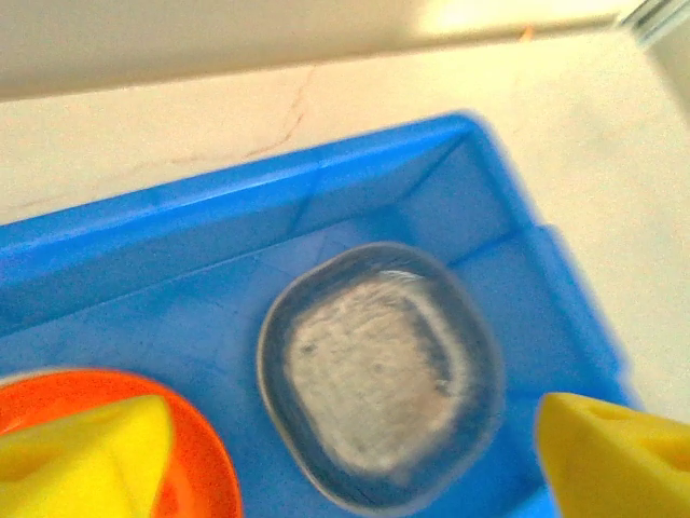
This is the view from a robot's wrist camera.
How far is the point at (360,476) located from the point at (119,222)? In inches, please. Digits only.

7.1

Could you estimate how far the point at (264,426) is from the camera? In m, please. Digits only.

0.243

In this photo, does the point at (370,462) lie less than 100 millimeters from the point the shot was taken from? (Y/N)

N

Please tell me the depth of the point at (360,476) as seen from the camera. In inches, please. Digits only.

9.2

